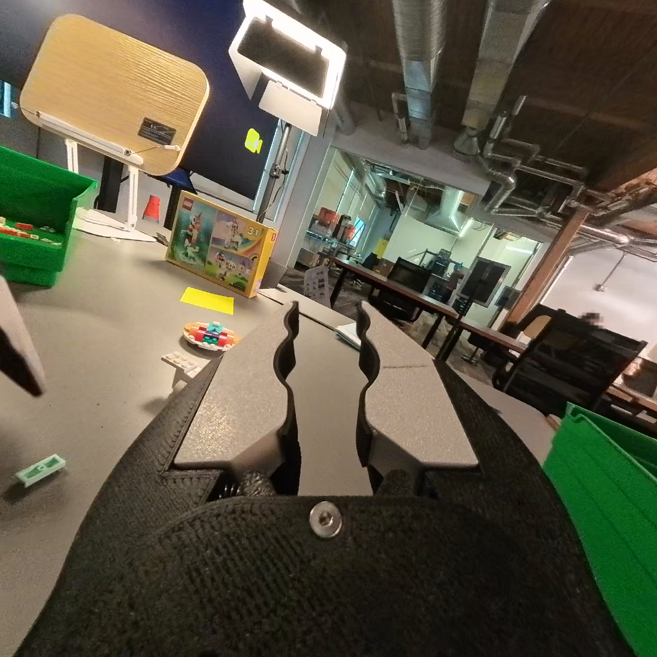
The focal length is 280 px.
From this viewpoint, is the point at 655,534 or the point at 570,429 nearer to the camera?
the point at 655,534

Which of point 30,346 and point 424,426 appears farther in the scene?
point 30,346

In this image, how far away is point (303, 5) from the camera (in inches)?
110.32

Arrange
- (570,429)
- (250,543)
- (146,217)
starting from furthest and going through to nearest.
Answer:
(146,217) > (570,429) > (250,543)

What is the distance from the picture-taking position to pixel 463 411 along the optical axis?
7.5cm

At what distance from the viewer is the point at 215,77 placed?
5.390 ft

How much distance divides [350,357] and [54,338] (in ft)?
1.194

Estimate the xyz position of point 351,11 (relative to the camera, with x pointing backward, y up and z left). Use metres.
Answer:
(-3.024, 3.474, -0.253)

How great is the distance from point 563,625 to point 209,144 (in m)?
2.308

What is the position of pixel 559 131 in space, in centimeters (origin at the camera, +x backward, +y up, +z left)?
(-351.0, 250.7, -294.3)

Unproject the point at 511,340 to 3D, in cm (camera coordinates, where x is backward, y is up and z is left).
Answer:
(-223.7, -10.1, -148.4)

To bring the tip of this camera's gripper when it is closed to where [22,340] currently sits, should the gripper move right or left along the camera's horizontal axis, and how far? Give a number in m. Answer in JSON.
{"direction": "left", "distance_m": 0.155}

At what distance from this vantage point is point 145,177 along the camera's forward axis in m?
2.596

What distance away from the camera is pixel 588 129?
3.364 meters

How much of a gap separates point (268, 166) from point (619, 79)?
4.369 m

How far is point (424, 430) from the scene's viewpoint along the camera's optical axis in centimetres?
7.1

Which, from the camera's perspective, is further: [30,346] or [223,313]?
[223,313]

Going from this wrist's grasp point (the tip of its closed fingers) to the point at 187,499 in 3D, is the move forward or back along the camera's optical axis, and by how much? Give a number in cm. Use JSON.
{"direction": "back", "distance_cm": 9.6}

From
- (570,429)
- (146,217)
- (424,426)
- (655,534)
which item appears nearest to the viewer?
(424,426)

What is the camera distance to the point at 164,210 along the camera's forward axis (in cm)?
288.9

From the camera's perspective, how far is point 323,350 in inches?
17.99

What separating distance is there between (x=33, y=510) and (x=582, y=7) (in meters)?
4.237

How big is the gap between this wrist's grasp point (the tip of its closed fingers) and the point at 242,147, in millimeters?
2382

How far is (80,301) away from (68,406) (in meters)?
0.178

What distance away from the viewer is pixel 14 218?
0.442 m

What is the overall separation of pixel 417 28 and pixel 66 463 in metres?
3.600

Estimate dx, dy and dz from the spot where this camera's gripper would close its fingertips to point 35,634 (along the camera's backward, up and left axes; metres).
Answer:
(0.112, -0.059, 0.043)
